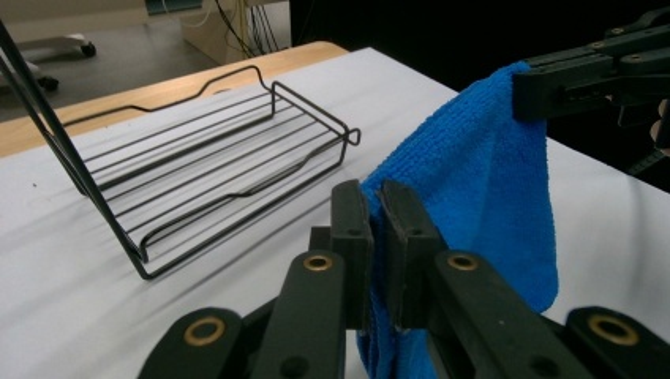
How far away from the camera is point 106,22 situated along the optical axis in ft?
3.856

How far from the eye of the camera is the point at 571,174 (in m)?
0.370

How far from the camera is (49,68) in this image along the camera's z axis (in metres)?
1.550

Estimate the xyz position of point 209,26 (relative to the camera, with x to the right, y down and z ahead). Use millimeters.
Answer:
(-607, -790, 1642)

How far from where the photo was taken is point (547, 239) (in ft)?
0.589

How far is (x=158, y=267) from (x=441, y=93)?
409 millimetres

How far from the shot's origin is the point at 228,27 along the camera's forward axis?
59.39 inches

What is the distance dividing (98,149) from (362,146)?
0.844 feet

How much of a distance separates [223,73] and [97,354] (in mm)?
398

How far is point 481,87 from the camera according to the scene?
0.510ft

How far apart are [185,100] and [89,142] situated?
0.362ft

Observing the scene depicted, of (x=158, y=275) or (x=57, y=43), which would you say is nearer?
(x=158, y=275)

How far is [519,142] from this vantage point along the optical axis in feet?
0.543

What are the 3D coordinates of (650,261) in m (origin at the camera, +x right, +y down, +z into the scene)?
(0.270, 0.061, 0.293)

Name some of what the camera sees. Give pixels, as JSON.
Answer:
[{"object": "blue cloth", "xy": [482, 182]}, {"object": "wire rack", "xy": [214, 158]}]

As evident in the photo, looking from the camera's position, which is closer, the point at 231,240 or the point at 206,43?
the point at 231,240

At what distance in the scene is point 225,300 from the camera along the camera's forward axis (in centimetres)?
22.9

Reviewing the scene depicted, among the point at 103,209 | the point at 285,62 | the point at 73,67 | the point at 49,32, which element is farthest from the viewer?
the point at 73,67
